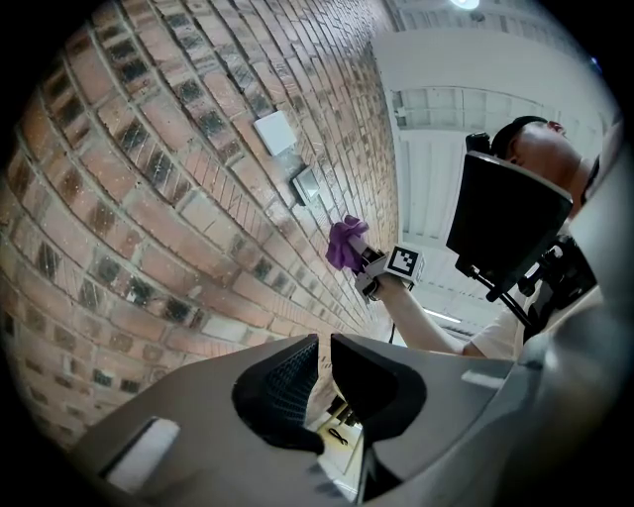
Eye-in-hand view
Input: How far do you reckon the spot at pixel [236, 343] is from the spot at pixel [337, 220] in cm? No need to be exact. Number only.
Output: 52
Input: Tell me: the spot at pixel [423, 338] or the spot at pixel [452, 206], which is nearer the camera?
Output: spot at pixel [423, 338]
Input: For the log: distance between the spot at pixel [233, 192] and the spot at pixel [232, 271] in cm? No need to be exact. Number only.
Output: 17
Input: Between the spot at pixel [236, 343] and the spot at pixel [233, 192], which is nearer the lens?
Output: spot at pixel [233, 192]
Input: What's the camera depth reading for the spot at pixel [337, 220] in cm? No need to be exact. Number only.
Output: 57
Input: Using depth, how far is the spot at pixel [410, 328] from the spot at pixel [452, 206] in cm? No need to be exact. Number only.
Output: 196
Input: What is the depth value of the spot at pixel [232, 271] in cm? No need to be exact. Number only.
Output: 30
